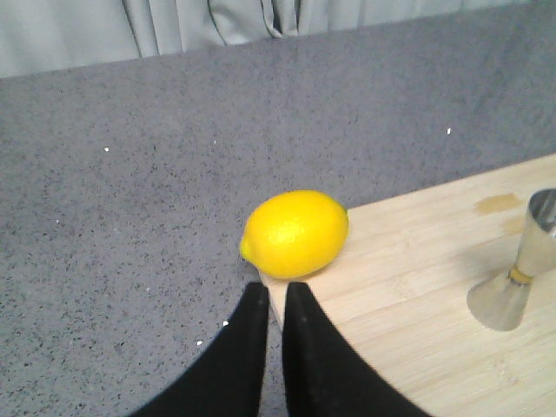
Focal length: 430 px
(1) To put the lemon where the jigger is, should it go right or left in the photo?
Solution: Right.
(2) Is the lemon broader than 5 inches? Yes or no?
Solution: No.
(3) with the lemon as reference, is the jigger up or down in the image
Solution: Down.
